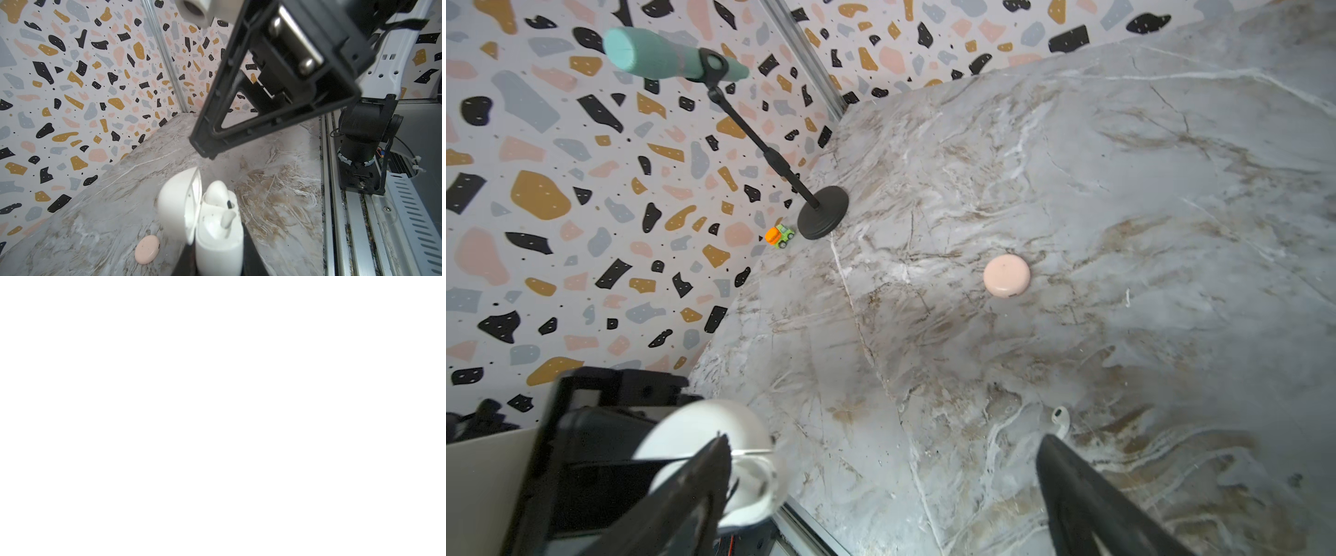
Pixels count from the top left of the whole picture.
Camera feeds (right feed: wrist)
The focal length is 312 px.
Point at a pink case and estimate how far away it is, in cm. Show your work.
Pixel: (1006, 273)
Edges: (1001, 255), (1011, 295)
Size in the image = √((1011 - 1001)² + (295 - 255)²) = 41 px
Real size ≈ 4.6 cm
Distance from the camera = focal length × real size / size in the image = 312 × 4.6 / 41 = 35.0 cm
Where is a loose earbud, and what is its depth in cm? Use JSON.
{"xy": [1060, 417], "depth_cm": 27.0}
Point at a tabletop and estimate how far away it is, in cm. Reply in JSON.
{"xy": [1121, 194], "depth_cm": 34.9}
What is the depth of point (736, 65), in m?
0.48
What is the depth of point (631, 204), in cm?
54.4
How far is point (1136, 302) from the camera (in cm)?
29.2
